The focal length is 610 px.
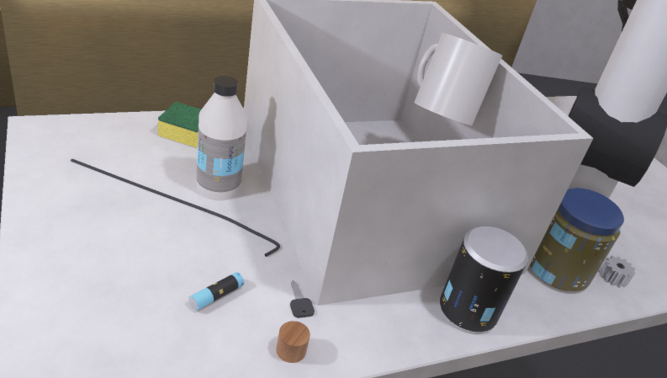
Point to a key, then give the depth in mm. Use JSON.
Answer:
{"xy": [300, 304], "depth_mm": 712}

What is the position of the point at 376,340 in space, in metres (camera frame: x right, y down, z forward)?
(0.049, 0.172, 0.694)

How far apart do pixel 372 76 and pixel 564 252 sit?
0.429 meters

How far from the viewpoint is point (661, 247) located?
36.67 inches

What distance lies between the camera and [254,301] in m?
0.708

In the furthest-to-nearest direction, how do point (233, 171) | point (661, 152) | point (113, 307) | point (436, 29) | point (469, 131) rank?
point (661, 152), point (436, 29), point (469, 131), point (233, 171), point (113, 307)

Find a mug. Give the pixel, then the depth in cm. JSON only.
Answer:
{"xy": [456, 77], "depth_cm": 79.3}

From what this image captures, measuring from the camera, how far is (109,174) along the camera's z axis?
840 mm

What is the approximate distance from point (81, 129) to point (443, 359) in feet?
2.045

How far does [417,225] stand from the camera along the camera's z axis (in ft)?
2.264

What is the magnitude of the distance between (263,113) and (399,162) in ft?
1.050

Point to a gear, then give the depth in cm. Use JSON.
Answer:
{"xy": [616, 271], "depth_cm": 83.2}

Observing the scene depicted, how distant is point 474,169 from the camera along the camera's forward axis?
0.664 m

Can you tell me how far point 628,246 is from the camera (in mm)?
920

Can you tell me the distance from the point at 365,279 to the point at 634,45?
0.449 metres

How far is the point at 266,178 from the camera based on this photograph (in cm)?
89.3

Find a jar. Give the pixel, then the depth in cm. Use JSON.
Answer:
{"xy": [578, 240], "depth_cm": 76.1}

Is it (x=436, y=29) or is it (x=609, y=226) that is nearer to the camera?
(x=609, y=226)

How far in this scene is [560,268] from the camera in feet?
2.598

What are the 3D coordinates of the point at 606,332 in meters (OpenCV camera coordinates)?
(0.353, 0.186, 0.792)
